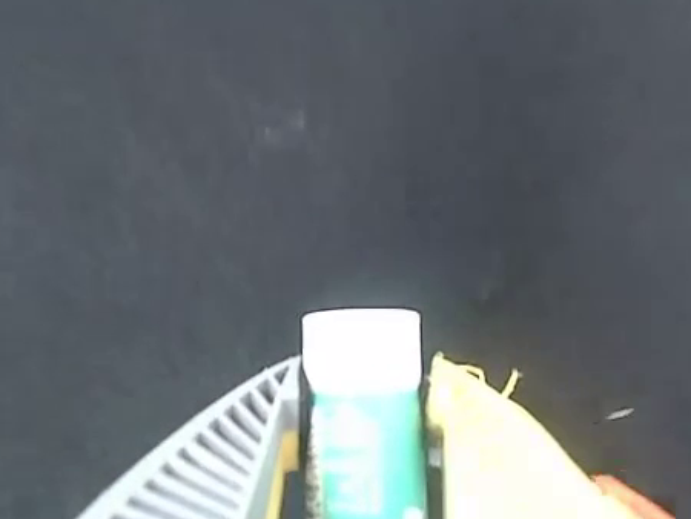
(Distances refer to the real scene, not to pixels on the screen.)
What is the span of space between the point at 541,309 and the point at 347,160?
6.9 cm

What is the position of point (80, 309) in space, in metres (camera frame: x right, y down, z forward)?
(-0.064, 0.012, 0.173)

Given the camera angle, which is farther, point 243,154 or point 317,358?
point 243,154

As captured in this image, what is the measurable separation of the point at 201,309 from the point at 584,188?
0.114m

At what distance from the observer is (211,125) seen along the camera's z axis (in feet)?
0.595

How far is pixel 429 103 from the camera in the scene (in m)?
0.193

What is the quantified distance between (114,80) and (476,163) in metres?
0.099

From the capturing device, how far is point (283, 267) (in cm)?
18.3

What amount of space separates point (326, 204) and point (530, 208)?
5.9 centimetres

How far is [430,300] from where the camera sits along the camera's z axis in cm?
19.0

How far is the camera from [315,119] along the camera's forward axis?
0.613ft

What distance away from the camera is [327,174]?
18.7cm

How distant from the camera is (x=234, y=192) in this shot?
182 millimetres

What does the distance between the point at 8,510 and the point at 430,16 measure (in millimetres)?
165

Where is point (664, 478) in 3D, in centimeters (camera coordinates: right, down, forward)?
(9.1, 6.3, 20.2)

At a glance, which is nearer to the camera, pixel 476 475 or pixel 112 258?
pixel 476 475

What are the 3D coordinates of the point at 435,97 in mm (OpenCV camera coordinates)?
(25, -46, 194)

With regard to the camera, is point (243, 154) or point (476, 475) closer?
point (476, 475)

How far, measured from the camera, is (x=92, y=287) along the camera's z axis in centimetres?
17.4

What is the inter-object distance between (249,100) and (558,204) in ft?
0.303

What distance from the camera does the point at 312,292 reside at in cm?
18.4
